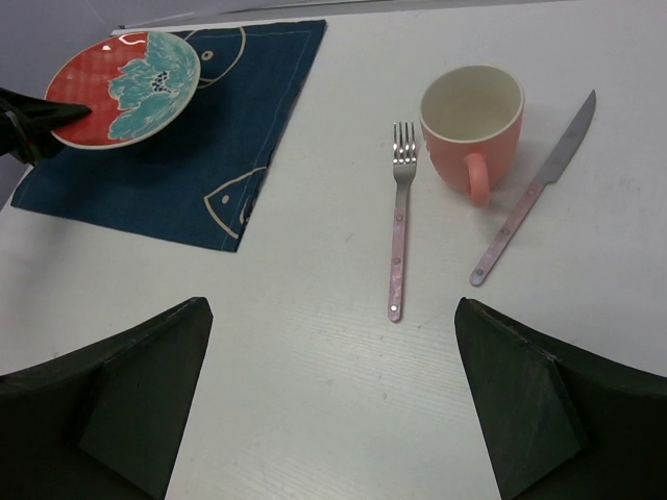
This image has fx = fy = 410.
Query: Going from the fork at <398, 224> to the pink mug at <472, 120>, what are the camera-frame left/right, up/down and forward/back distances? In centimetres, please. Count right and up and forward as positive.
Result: (6.0, 9.1, -4.4)
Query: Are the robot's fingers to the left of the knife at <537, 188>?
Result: Yes.
